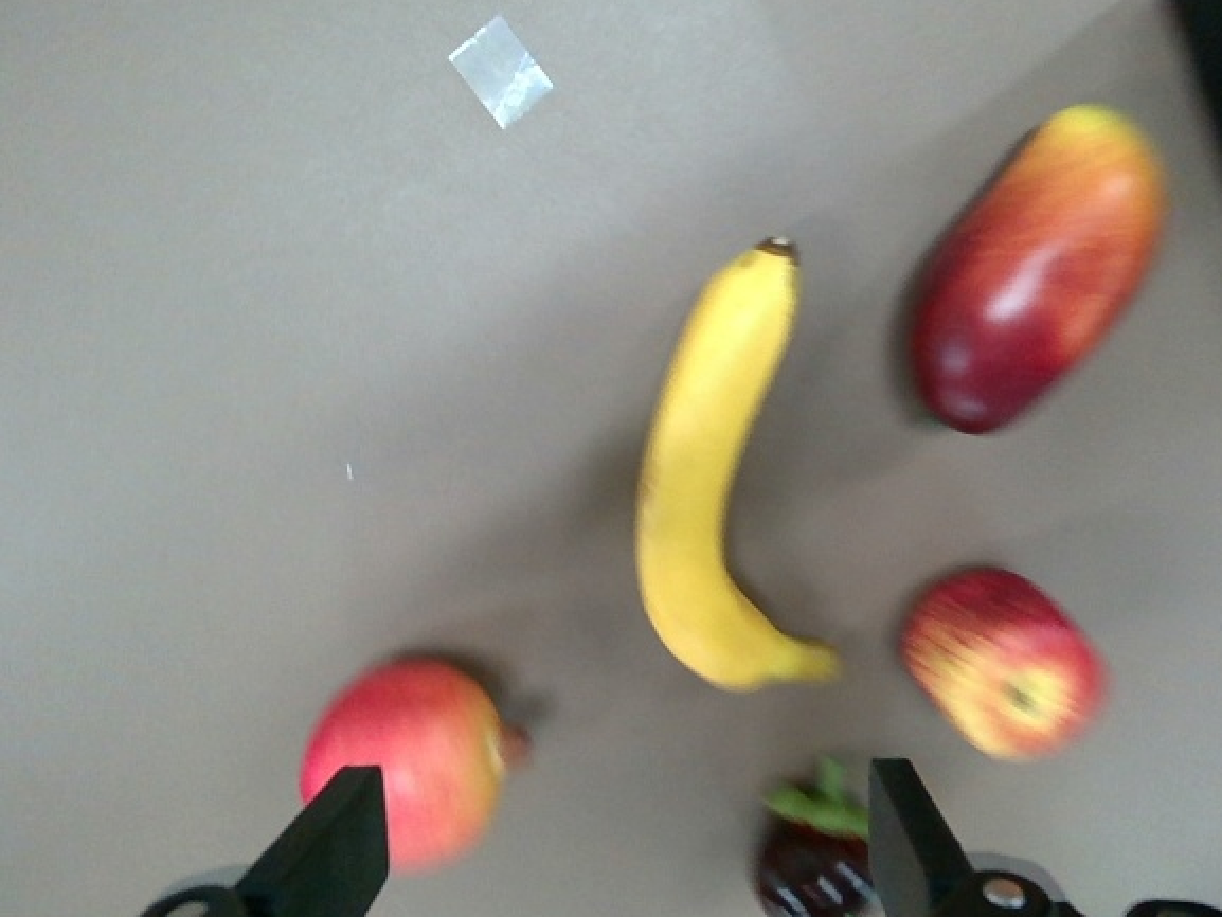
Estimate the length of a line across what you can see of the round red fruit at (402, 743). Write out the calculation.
Physical span ≈ 7.5 cm
Endpoints: (338, 695), (492, 812)
Span in pixels = √((492 - 338)² + (812 - 695)²) = 193 px
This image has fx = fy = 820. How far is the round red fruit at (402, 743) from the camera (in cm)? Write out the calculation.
Depth = focal length · physical span / span in pixels = 820 · 7.5 / 193 = 31.9 cm
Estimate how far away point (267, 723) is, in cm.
36.0
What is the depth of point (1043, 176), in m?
0.278
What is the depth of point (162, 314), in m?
0.303
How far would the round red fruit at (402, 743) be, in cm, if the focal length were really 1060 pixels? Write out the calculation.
Depth = focal length · physical span / span in pixels = 1060 · 7.5 / 193 = 41.2 cm
